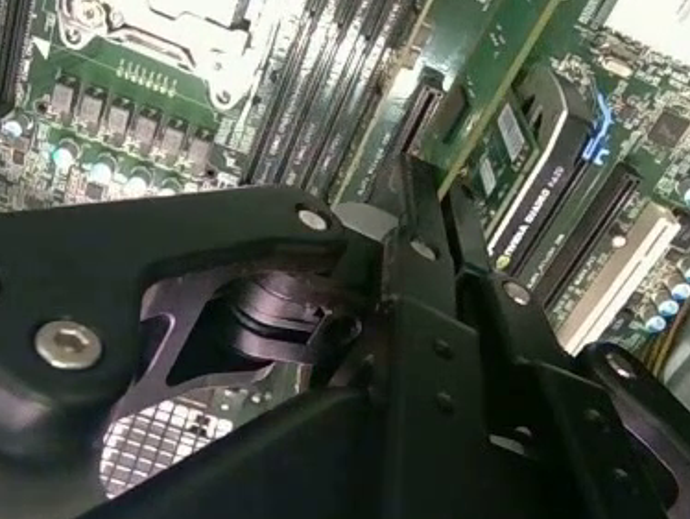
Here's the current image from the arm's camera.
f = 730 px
Prompt: Distance, the point at 624,71 to the point at 312,119? Measure in metres. Leave out the unit.
Response: 0.112

Prompt: Distance, the point at 624,481 to the point at 117,174? Measure in metres. Leave out the unit.
Response: 0.244

Prompt: Distance, the point at 327,109 to the point at 635,189? Measure in metres. Leave out the unit.
Response: 0.118

Prompt: Is the point at 624,481 nearer than 0.034 metres to the camera or not?
Response: nope

Prompt: Between the point at 624,71 and the point at 279,342, what's closest to the camera?
Response: point at 279,342

Prompt: what is distance of the point at 312,119 to the camera
Measure in metres. Leave out the unit.
Response: 0.269

